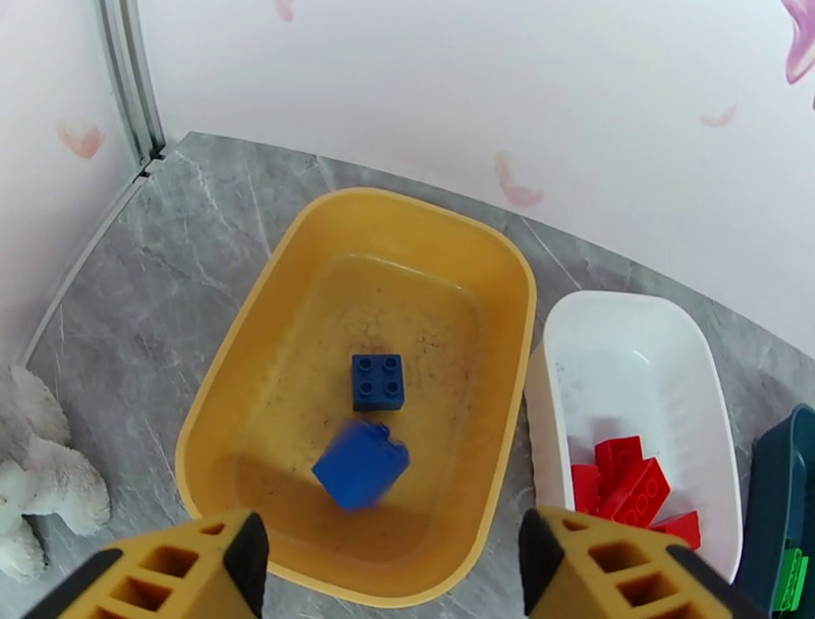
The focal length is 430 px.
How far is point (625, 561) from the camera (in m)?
0.065
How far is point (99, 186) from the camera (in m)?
0.364
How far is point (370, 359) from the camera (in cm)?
27.1
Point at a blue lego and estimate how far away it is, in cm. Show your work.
Position in the image: (361, 465)
Edge pixels: (335, 438), (386, 490)
Size in pixels = √((386 - 335)² + (490 - 438)²) = 73 px
Real size ≈ 3.9 cm
Depth = focal length · real size / size in pixels = 430 · 3.9 / 73 = 23.0 cm
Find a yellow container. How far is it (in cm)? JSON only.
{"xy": [375, 272], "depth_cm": 32.8}
